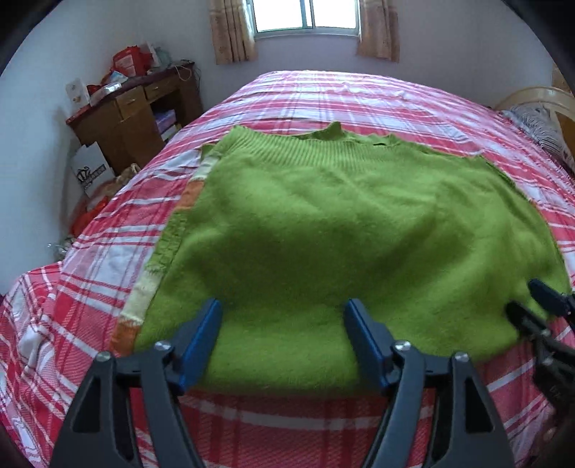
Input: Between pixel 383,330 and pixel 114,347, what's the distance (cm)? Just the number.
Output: 16.5
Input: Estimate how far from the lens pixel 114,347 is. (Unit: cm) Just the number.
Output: 10.7
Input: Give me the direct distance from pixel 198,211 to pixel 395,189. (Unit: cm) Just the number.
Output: 18.0
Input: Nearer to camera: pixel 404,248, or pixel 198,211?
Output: pixel 404,248
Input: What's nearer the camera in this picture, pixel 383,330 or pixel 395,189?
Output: pixel 383,330
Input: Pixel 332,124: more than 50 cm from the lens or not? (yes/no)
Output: no
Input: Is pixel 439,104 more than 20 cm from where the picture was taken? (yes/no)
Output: yes
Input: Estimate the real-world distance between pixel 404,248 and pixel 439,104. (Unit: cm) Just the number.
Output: 79.6
